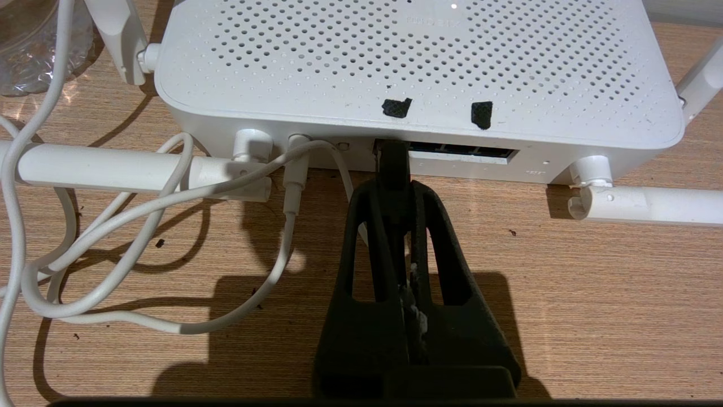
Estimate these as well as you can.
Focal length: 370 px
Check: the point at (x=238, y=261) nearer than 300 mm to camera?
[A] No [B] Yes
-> [B]
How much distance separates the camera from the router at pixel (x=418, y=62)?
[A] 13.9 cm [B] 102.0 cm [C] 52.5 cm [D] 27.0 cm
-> [A]
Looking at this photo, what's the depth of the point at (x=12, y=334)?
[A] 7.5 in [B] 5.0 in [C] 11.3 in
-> [B]
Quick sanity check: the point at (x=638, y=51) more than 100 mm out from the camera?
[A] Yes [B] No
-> [A]
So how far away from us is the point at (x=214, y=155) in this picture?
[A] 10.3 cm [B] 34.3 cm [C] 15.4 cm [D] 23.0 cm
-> [C]
